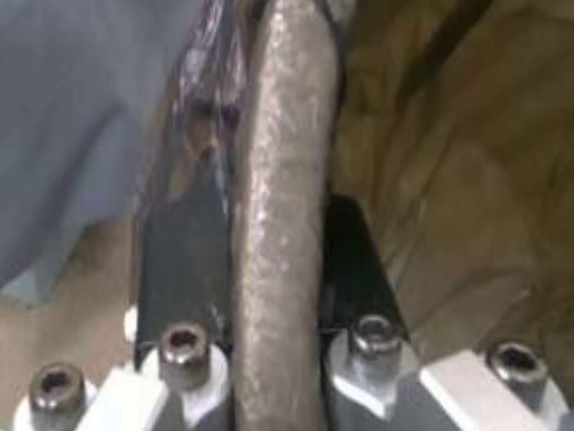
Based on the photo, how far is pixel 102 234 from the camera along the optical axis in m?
0.63

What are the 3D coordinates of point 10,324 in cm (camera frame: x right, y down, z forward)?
(-25.2, 7.6, 56.8)

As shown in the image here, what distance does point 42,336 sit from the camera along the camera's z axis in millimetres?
564

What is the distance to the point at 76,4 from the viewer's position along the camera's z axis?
39.7 cm

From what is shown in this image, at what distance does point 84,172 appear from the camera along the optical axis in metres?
0.44

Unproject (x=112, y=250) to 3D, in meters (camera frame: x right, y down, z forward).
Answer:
(-0.171, 0.026, 0.622)

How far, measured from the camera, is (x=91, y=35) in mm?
412

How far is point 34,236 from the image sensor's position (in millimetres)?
432

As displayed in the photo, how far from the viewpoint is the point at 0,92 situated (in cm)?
36.6

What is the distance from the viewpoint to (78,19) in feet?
1.31

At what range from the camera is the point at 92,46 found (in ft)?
1.36
